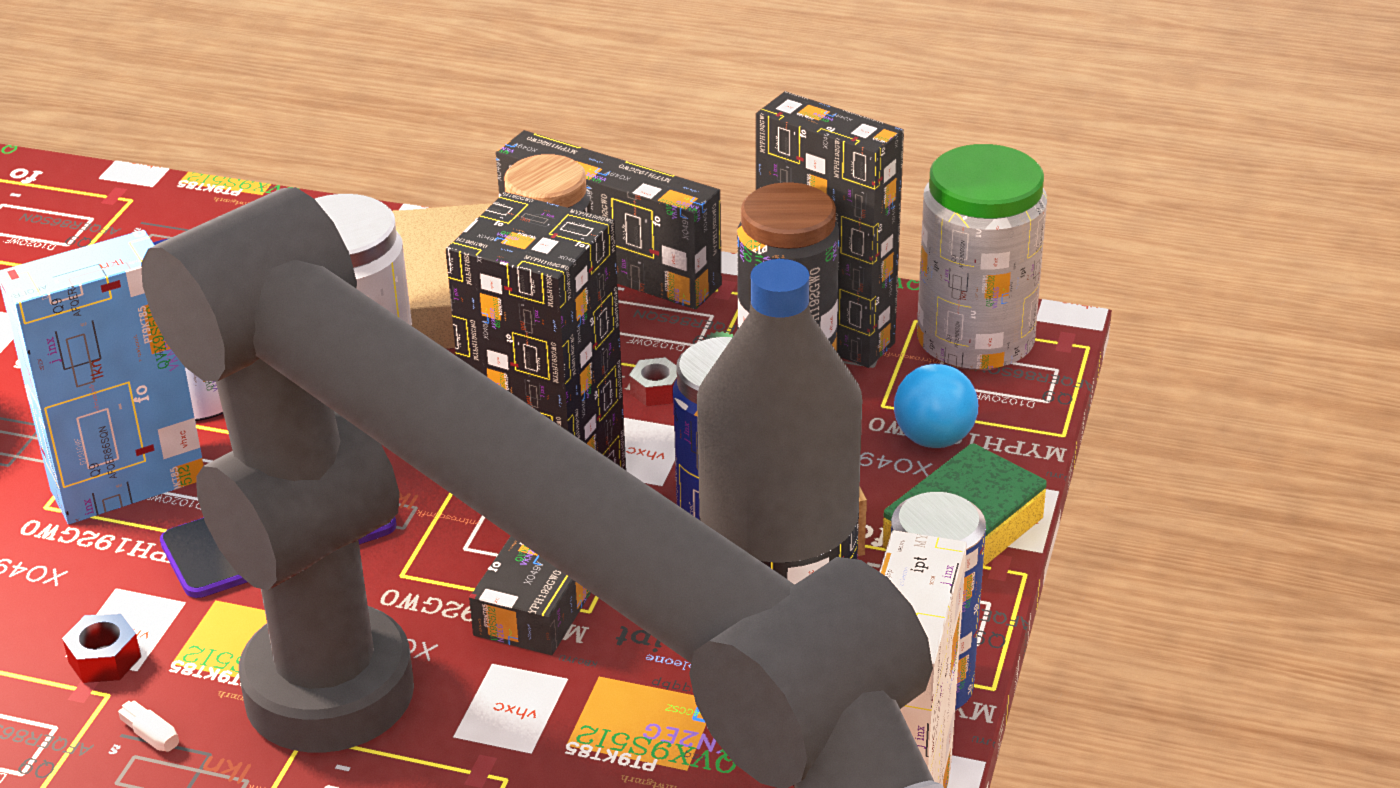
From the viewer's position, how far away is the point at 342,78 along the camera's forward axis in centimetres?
380.3

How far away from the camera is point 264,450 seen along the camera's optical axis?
4.011ft

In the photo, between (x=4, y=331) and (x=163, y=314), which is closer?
(x=163, y=314)

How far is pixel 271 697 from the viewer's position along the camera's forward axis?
4.323 ft

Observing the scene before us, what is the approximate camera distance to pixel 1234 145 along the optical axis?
11.746ft

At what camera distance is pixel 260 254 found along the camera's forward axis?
1.167 meters

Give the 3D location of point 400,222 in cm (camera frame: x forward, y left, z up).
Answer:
(171.8, 22.6, 12.9)

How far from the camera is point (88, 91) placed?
378.2 centimetres

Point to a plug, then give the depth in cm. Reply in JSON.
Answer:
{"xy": [149, 726], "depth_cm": 133.1}

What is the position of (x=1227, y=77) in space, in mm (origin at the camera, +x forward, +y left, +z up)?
(3754, -869, 522)

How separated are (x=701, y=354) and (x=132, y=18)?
9.229 feet

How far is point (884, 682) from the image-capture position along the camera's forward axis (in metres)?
1.037

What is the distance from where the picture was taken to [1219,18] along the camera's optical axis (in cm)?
391.9

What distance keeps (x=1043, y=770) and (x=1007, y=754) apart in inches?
1.76

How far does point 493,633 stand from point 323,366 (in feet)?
1.006

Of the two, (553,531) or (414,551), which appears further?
(414,551)

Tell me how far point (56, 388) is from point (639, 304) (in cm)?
44.6

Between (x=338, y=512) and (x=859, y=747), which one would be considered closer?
(x=859, y=747)
